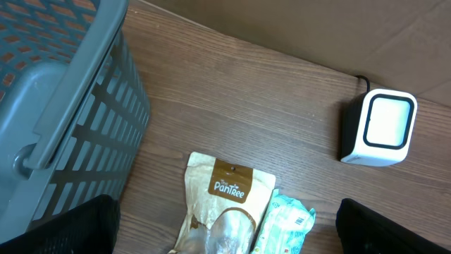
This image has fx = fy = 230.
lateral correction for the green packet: Right by 103 mm.
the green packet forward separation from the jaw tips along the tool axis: 198 mm.
